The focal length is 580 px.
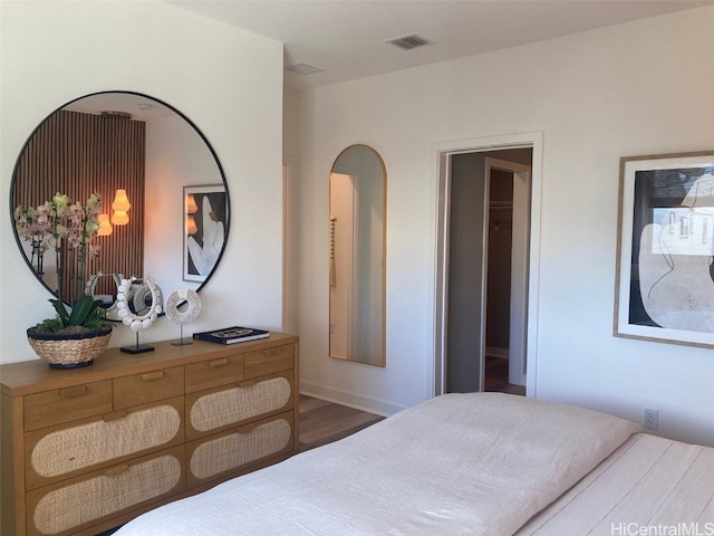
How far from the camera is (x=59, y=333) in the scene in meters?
2.42

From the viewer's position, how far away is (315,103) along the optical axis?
15.5ft

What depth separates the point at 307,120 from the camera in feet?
15.7

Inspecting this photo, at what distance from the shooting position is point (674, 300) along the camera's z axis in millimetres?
3092

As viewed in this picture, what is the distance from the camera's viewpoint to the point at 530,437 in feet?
6.61

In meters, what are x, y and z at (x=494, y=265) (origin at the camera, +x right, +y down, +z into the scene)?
(1.57, -0.03, 6.57)

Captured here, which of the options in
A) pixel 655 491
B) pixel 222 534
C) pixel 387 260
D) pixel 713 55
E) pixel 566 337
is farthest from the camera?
pixel 387 260

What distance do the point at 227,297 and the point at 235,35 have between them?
154cm

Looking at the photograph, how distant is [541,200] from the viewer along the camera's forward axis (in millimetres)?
3568

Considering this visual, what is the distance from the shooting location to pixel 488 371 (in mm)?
5809

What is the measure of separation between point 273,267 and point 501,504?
2.41m

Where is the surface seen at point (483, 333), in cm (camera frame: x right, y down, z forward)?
(105, 54, 480)

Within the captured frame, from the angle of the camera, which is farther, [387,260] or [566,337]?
[387,260]

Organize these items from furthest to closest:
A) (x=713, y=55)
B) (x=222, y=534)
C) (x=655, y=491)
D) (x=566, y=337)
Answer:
(x=566, y=337) > (x=713, y=55) > (x=655, y=491) > (x=222, y=534)

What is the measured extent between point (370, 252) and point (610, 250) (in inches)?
70.8

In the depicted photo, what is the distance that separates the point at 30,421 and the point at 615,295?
296 centimetres

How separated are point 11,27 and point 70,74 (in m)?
0.29

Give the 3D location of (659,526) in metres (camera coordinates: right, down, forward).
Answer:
(0.78, 0.67, 1.49)

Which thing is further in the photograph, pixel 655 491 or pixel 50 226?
pixel 50 226

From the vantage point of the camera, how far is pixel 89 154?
276 centimetres

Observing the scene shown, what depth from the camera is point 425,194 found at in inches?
162

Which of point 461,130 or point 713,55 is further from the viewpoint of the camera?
point 461,130

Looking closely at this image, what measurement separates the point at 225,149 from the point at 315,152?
1.47 meters
